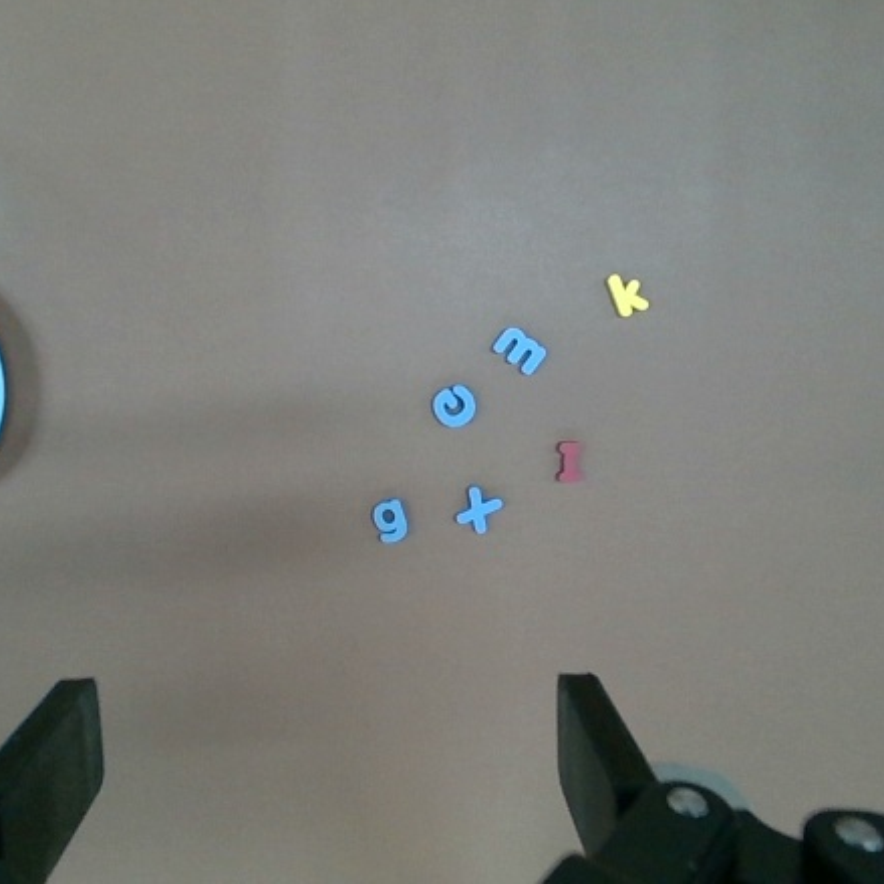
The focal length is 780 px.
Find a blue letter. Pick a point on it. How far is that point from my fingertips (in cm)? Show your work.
Where the fingertips would meet: pixel (329, 687), depth ≈ 16.4 cm
Blue letter: pixel (522, 351), depth ≈ 60.0 cm
Forward = object depth − fingertip depth = 60.0 − 16.4 = 43.6 cm
Right of the fingertips ≈ 12.0 cm
Down from the fingertips ≈ -10.0 cm
Straight-line distance = √(forward² + right² + down²) = √(43.6² + 12.0² + (-10.0)²) = 46.3 cm
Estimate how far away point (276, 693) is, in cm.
63.7
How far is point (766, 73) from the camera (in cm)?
57.7
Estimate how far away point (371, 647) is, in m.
0.631
